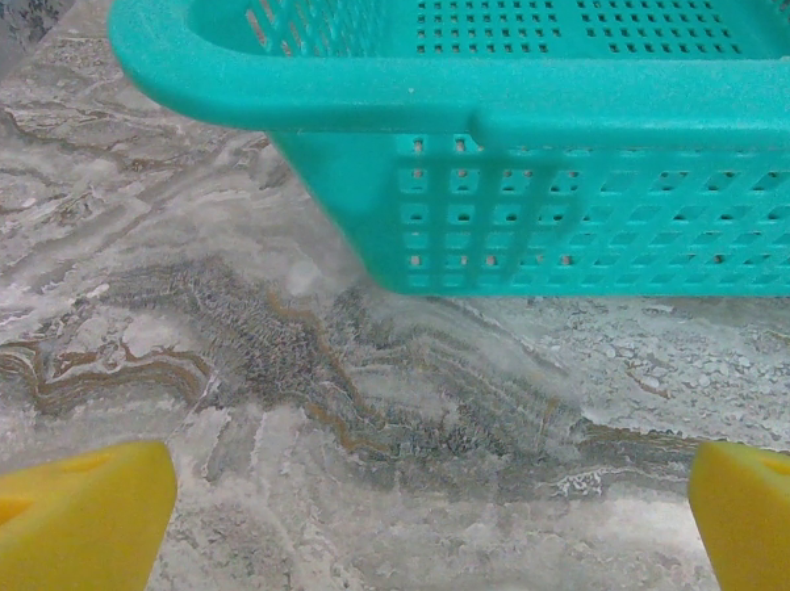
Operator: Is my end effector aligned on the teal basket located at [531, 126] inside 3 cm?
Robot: No.
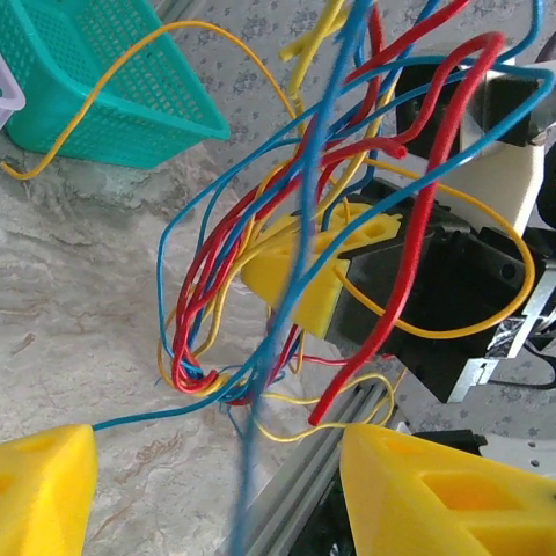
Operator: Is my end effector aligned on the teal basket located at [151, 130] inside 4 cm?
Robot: No.
